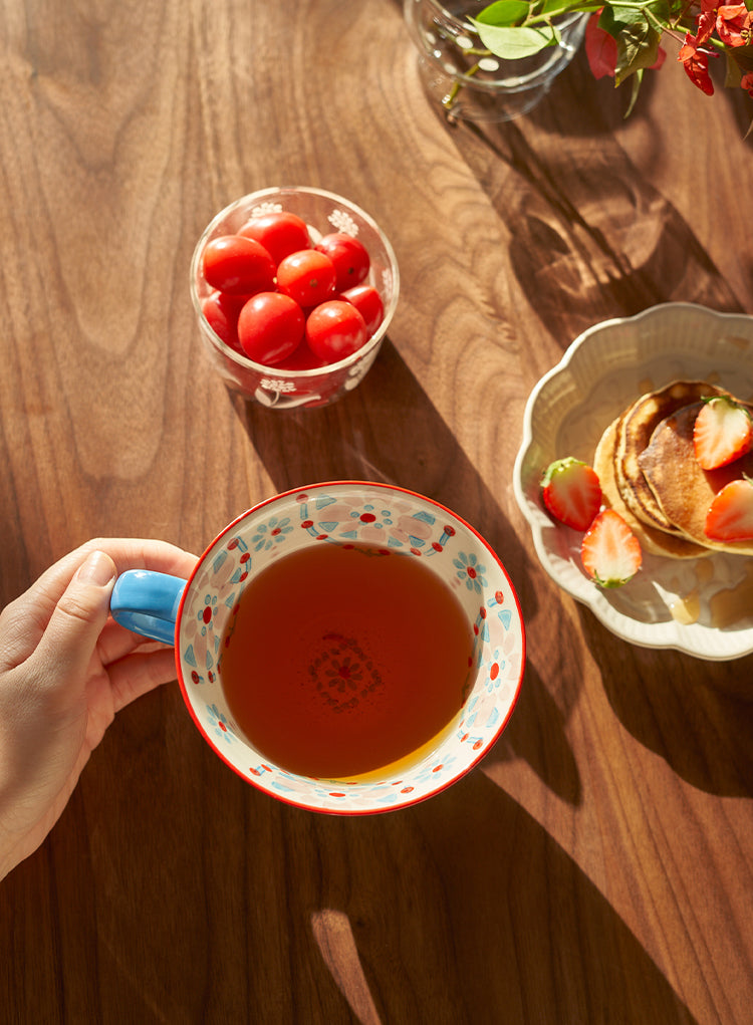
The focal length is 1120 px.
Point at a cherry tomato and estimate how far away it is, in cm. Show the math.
Pixel: (270, 327)
Endpoints: (259, 361), (281, 292)
Span in pixels = √((281 − 259)² + (361 − 292)²) = 72 px
Actual span ≈ 2.8 cm
Distance from the camera = focal length × actual span / span in pixels = 1120 × 2.8 / 72 = 43.6 cm
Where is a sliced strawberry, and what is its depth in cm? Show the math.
Pixel: (610, 550)
Endpoints: (605, 509), (614, 586)
Span in pixels = √((614 − 605)² + (586 − 509)²) = 78 px
Actual span ≈ 3.1 cm
Distance from the camera = focal length × actual span / span in pixels = 1120 × 3.1 / 78 = 44.5 cm
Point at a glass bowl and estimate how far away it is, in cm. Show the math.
Pixel: (318, 226)
Endpoints: (280, 408), (316, 189)
Span in pixels = √((316 − 280)² + (408 − 189)²) = 222 px
Actual span ≈ 9.1 cm
Distance from the camera = focal length × actual span / span in pixels = 1120 × 9.1 / 222 = 45.9 cm
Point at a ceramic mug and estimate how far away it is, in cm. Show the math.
Pixel: (313, 527)
Endpoints: (113, 594), (522, 660)
Span in pixels = √((522 − 113)² + (660 − 594)²) = 414 px
Actual span ≈ 14.6 cm
Distance from the camera = focal length × actual span / span in pixels = 1120 × 14.6 / 414 = 39.5 cm
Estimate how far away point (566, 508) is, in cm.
45.0
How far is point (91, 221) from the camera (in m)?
0.484
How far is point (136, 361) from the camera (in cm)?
47.2
